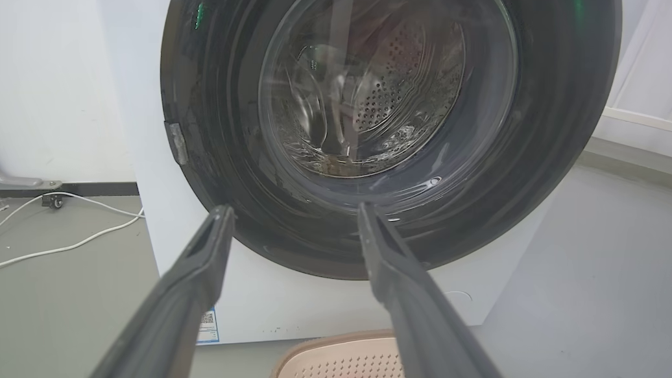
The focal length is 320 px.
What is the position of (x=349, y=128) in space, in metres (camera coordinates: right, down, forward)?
(0.019, -0.088, 0.466)

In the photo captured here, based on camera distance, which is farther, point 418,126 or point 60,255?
point 60,255

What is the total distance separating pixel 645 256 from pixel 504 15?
3.482 feet

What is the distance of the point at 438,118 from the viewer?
474mm

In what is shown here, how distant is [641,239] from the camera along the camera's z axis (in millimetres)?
1075

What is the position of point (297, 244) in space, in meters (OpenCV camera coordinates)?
(-0.055, 0.078, 0.447)

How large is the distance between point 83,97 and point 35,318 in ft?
2.024

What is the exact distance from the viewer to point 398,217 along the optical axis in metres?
0.471

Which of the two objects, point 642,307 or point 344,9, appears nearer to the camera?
point 344,9

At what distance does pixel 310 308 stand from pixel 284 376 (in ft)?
0.447

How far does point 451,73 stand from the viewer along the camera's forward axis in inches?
17.09

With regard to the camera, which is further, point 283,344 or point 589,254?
point 589,254

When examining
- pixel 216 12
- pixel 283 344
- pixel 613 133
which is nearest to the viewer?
pixel 216 12

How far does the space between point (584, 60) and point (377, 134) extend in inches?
9.83

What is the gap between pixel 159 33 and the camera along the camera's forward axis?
0.997 feet

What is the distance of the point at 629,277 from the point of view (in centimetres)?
90.8

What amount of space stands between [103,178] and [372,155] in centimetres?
99.7

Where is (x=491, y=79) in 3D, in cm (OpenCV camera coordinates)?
(19.3, -13.7, 41.5)

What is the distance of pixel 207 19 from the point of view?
0.292 m

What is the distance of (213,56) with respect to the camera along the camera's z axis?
312 mm

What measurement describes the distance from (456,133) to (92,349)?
0.779m

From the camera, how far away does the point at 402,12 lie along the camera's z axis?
0.379 meters

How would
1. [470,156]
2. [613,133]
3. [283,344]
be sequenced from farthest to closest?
[613,133]
[283,344]
[470,156]
